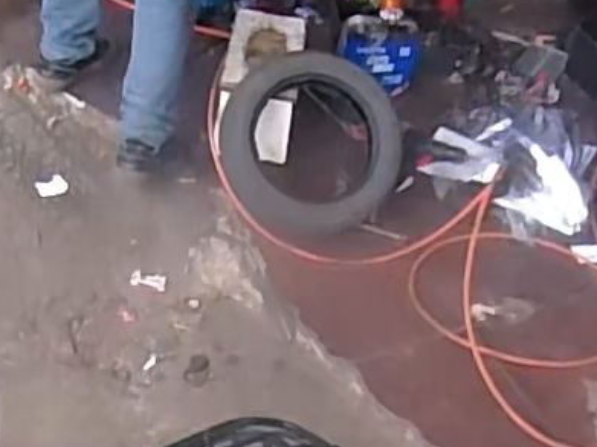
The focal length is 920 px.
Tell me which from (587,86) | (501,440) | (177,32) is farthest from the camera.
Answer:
(587,86)

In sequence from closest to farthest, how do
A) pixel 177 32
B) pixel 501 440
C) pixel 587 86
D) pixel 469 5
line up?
pixel 501 440
pixel 177 32
pixel 587 86
pixel 469 5

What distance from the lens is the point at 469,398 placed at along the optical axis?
5.229ft

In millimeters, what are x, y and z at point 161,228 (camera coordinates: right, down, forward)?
(-288, 10, 1910)

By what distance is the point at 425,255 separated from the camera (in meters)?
1.822

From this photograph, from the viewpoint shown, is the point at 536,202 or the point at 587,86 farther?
the point at 587,86

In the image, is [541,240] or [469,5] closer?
[541,240]

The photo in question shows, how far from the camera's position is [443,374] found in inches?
63.71

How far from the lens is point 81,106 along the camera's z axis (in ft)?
6.913

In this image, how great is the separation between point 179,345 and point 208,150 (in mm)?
430

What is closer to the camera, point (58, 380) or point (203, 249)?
point (58, 380)

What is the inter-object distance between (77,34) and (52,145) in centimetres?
25.6

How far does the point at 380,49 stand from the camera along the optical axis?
7.210ft

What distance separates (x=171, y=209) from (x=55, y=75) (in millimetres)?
457

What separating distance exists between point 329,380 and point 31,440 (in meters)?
0.523

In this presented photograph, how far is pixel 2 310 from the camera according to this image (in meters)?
1.738

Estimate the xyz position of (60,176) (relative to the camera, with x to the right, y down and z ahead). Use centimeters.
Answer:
(-52.2, -10.4, 198.7)

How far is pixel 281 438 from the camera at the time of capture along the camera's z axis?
0.911 m

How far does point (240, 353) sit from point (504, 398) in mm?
472

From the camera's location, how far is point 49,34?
77.90 inches

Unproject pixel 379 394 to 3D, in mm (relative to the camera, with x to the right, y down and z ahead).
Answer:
(140, 299, 1618)

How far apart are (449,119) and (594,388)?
0.750 meters

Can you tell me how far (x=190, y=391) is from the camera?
1640mm
